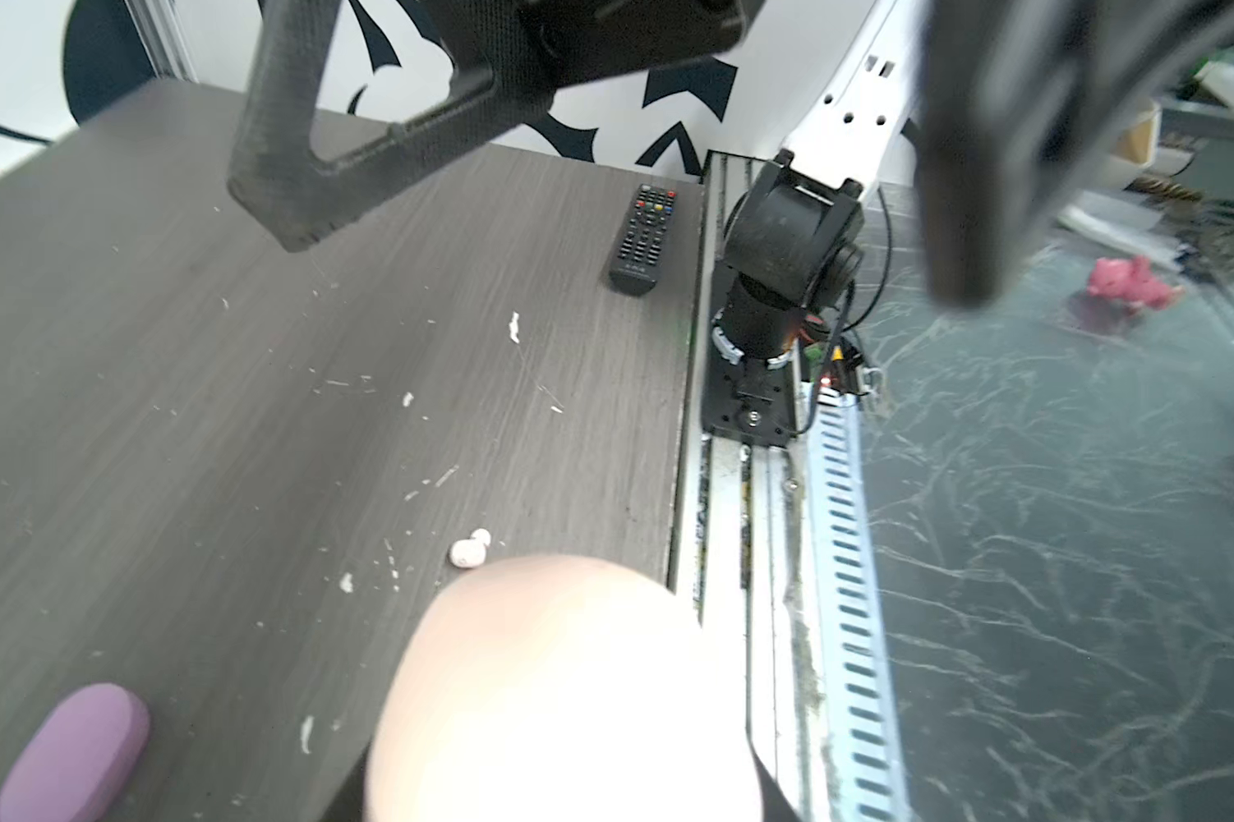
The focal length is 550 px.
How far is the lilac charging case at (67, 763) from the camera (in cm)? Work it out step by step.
Actual span ≈ 4.6 cm
Endpoints: (32, 739), (114, 797)
Apparent span = √((114 - 32)² + (797 - 739)²) = 100 px
Depth = focal length · actual span / apparent span = 550 · 4.6 / 100 = 25.3 cm
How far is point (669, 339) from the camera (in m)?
0.485
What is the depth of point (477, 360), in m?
0.454
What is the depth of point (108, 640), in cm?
30.6
